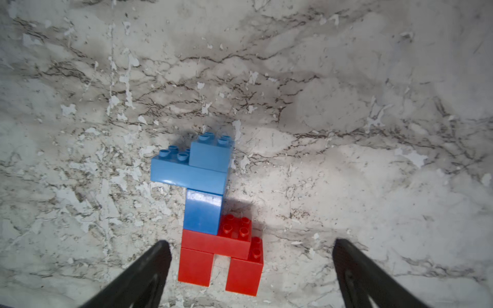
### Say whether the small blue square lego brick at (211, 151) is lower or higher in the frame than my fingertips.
higher

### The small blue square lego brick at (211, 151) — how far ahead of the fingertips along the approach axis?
61 millimeters

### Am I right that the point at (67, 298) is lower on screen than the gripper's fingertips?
yes

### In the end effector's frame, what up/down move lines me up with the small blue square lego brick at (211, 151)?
28 millimeters up

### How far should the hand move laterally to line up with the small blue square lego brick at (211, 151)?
30 millimeters to the left

